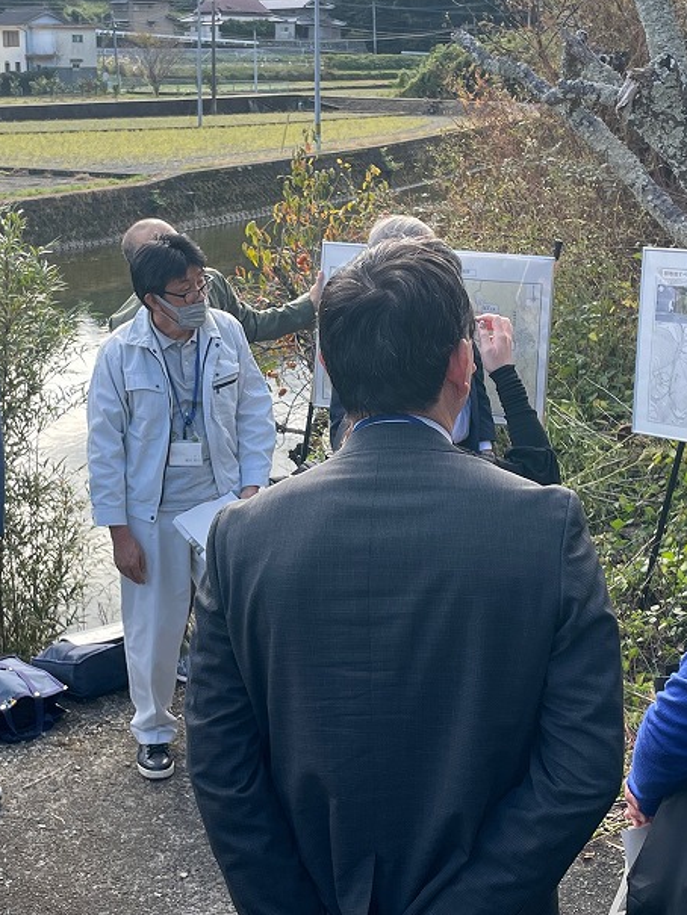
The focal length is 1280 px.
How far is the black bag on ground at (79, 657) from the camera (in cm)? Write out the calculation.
Edges: (31, 661), (123, 641)
True size ~ 35.8 cm
Size in the image = sqrt((123 - 31)**2 + (661 - 641)**2) = 94 px
Distance from the camera = focal length * true size / size in the image = 1280 * 35.8 / 94 = 487.5 cm
